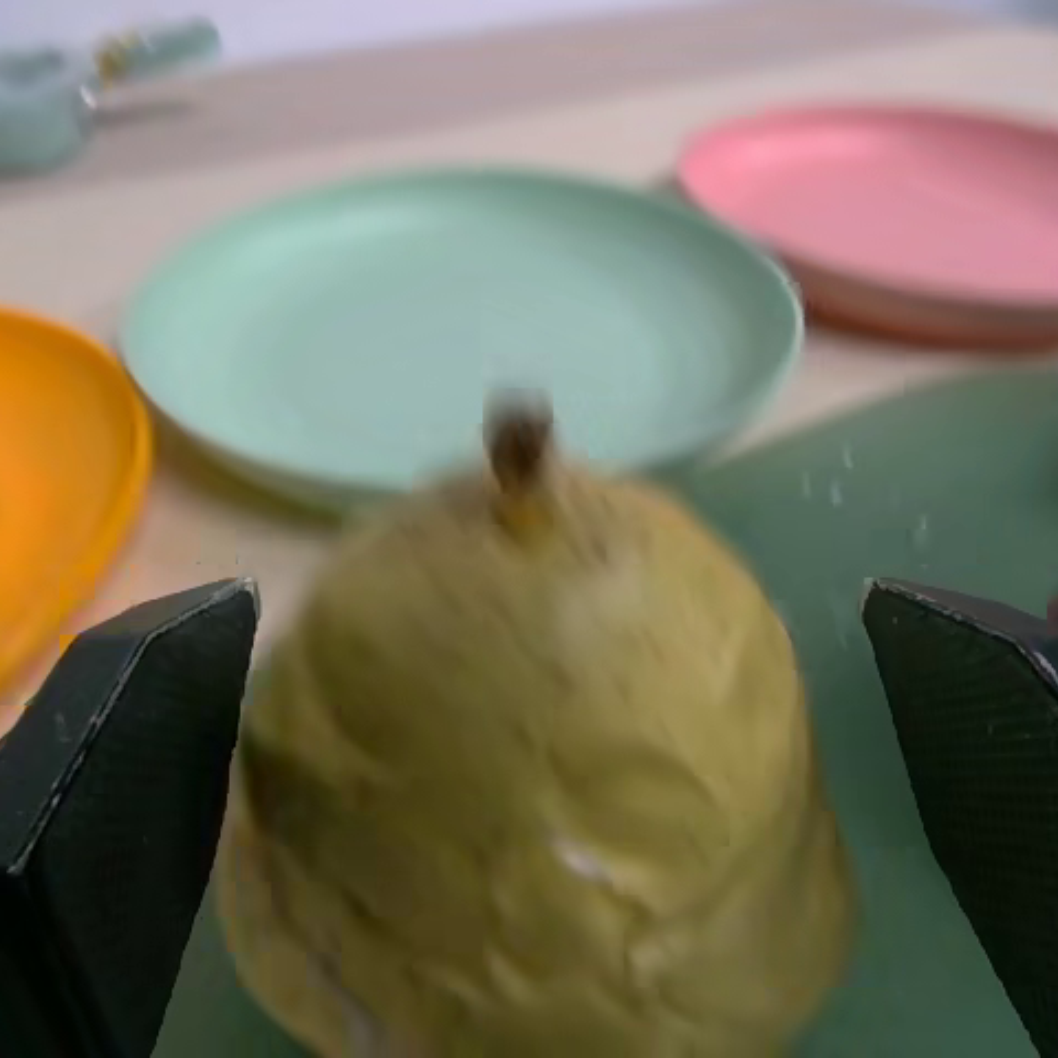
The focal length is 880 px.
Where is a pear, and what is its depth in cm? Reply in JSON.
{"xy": [527, 750], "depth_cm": 7.1}
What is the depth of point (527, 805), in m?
0.07
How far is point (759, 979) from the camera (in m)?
0.08
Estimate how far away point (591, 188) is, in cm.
32.0
